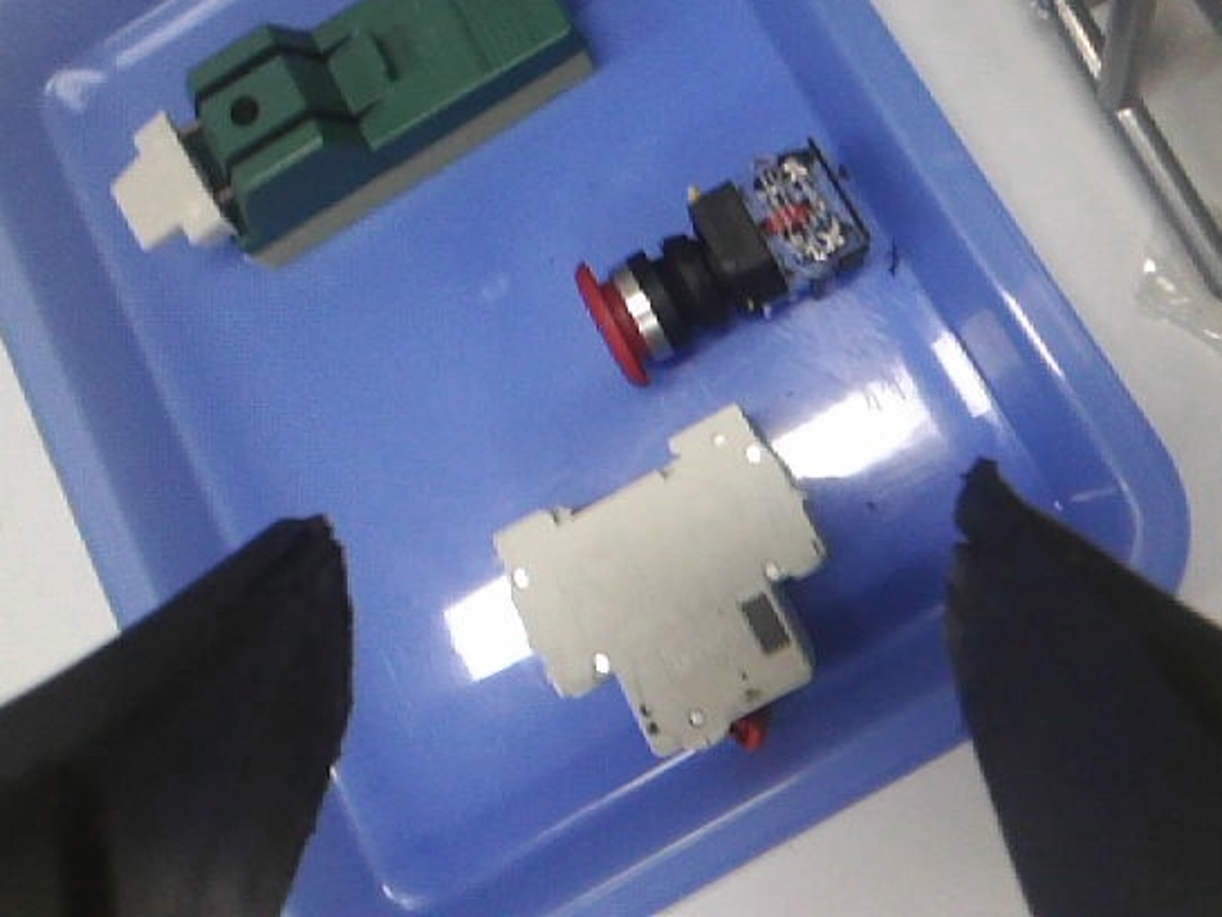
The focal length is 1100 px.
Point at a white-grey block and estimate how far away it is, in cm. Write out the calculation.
Position in the image: (658, 606)
Edges: (545, 671), (812, 525)
Span in pixels = sqrt((812 - 545)**2 + (671 - 525)**2) = 304 px
Physical span ~ 7.6 cm
Depth = focal length * physical span / span in pixels = 1100 * 7.6 / 304 = 27.5 cm
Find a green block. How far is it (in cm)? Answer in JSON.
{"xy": [380, 77], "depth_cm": 31.4}
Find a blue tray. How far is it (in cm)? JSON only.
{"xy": [63, 155], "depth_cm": 36.4}
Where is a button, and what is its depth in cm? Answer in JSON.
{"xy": [725, 270], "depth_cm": 29.0}
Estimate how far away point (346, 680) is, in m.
0.11
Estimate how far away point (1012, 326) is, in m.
0.28
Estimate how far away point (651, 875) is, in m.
0.27
